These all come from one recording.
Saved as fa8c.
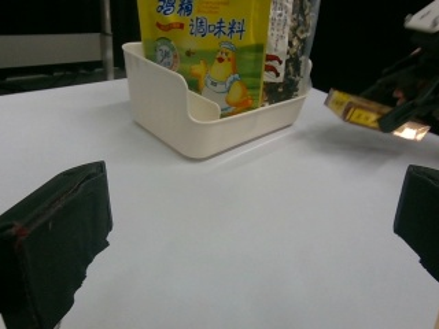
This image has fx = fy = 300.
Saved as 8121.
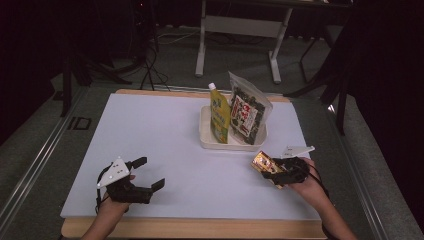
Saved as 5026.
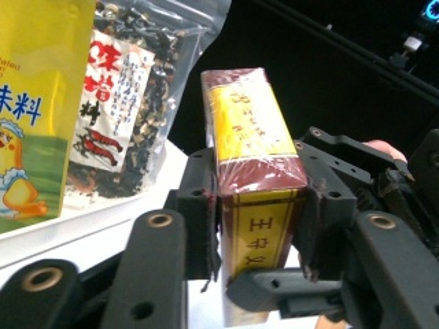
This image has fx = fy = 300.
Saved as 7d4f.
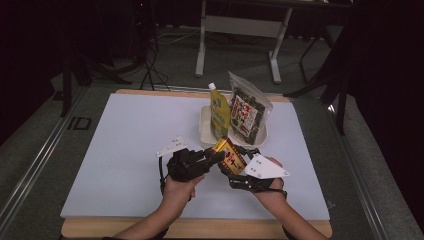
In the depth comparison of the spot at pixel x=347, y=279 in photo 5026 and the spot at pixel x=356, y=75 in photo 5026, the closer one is the spot at pixel x=347, y=279 in photo 5026.
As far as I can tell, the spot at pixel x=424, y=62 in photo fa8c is 14.4 in from the camera.
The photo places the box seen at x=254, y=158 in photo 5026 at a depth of 3.4 in.
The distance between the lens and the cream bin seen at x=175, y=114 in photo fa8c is 11.9 in.
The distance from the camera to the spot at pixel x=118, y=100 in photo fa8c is 16.8 in.
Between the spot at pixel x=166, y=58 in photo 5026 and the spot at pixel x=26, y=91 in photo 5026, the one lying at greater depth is the spot at pixel x=166, y=58 in photo 5026.
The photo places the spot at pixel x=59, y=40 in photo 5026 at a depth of 7.1 in.
